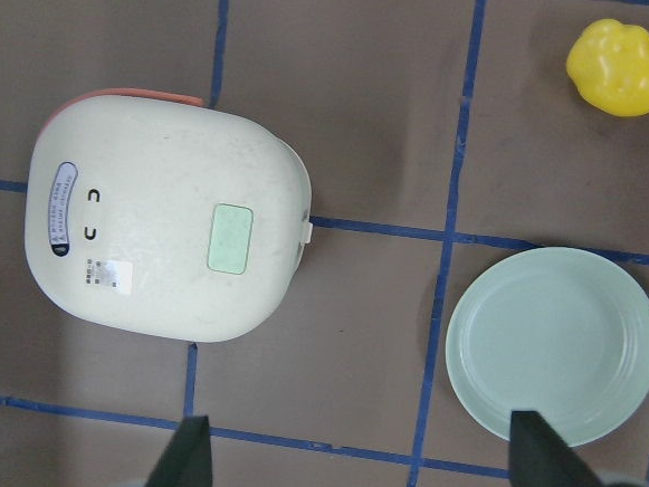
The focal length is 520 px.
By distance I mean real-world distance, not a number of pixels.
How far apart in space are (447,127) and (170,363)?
1.234ft

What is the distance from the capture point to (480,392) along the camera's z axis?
0.520 m

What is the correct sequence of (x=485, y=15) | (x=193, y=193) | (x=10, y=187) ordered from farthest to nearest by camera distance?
(x=10, y=187), (x=485, y=15), (x=193, y=193)

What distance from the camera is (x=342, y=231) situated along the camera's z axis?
0.520 meters

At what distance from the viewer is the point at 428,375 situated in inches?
21.05

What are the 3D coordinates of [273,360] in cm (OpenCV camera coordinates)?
(-5.4, 12.3, 54.4)

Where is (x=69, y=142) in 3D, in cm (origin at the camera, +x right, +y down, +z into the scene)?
(-16.9, -6.7, 34.1)

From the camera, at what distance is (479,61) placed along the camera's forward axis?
48.9 centimetres

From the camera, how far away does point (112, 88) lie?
517 mm

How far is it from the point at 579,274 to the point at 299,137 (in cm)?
30.1

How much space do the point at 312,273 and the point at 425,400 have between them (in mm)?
177

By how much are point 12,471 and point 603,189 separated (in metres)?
0.703

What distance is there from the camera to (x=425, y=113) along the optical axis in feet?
1.637

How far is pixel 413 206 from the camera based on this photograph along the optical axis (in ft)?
1.679

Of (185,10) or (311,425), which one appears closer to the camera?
(185,10)

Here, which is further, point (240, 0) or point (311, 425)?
point (311, 425)

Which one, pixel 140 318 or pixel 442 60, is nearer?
pixel 140 318

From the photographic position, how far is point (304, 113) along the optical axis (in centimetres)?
50.7

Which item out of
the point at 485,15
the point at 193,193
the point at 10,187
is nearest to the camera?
the point at 193,193

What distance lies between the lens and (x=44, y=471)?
0.583 meters

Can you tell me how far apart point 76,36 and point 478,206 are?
0.435 m

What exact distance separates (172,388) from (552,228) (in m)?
0.425

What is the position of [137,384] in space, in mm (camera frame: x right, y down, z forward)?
(-202, 153, 560)
